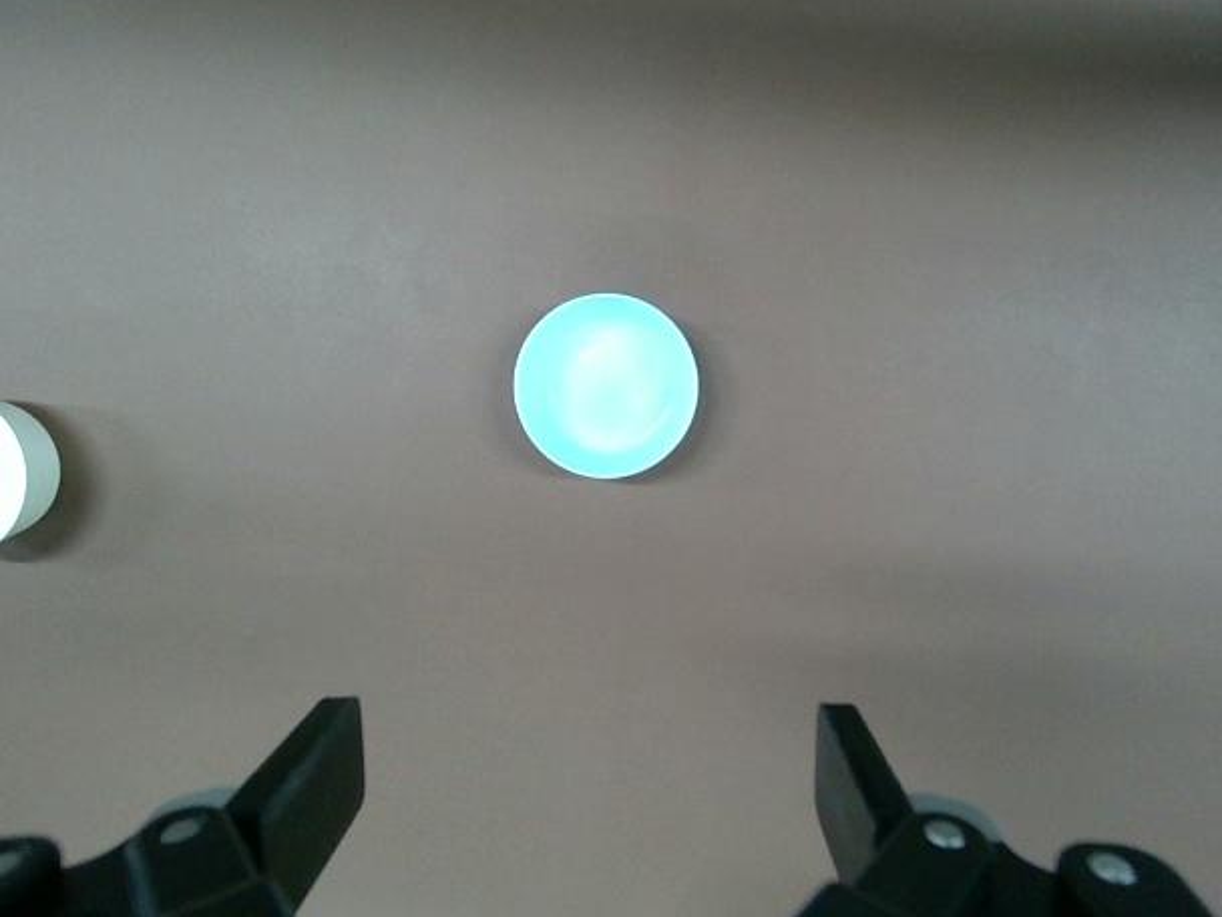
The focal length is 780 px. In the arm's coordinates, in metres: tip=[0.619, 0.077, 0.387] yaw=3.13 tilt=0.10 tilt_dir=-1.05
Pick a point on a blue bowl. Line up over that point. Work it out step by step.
Blue bowl: at (605, 373)
Spot straight below the gripper: (655, 502)
Offset right in the image ≈ -0.033 m
Offset up in the image ≈ 0.093 m
Image right, in the arm's axes = (cos(yaw), sin(yaw)) = (cos(3.13), sin(3.13)) = (-1.000, 0.012)
Image up, in the arm's axes = (-sin(yaw), cos(yaw)) = (-0.012, -1.000)
Move = offset right × image right + offset up × image up = -0.033 × (-1.000, 0.012) + 0.093 × (-0.012, -1.000) = (0.032, -0.093) m
Goal = tip + move = (0.619, 0.077) + (0.032, -0.093) = (0.651, -0.016) m
Distance to move = √(0.032² + (-0.093)²) = 0.098 m
Lined up already (within 0.02 m)? 0.098 ≥ 0.02, so no
